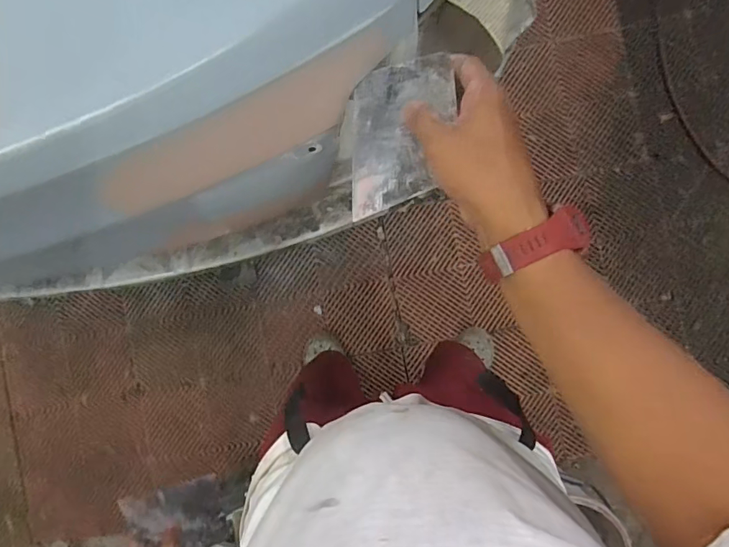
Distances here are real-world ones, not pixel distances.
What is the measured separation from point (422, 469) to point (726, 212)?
1407 mm

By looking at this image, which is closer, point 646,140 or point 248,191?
point 248,191

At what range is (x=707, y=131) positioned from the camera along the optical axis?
1.39 m

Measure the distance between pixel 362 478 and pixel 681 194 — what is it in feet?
4.58

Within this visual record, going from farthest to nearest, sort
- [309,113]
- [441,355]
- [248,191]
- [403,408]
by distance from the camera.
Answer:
[441,355] → [248,191] → [309,113] → [403,408]

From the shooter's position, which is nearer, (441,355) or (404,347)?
(441,355)

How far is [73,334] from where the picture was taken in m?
1.41

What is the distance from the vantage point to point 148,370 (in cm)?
142.6

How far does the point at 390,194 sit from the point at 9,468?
1.67 metres

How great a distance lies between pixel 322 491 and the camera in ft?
1.10

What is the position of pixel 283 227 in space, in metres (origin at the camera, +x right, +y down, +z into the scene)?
(-0.163, -0.093, 0.942)

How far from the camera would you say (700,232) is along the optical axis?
1345 mm

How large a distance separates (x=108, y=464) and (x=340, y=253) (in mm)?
950

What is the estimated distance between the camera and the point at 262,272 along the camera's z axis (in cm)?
140.7

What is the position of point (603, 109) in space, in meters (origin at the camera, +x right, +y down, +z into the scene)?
(0.687, -0.472, 1.359)

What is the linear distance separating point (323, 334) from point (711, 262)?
3.703ft

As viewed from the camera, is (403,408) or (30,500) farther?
(30,500)

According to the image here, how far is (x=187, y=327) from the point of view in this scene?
142.1cm

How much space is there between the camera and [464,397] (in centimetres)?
64.0

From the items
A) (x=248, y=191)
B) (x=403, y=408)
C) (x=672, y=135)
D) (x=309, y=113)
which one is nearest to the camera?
(x=403, y=408)

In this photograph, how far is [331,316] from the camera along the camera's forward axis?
1.40 meters

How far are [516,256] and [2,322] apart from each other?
1.64m

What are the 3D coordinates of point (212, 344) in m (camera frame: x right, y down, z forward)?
(-0.460, 0.215, 1.429)
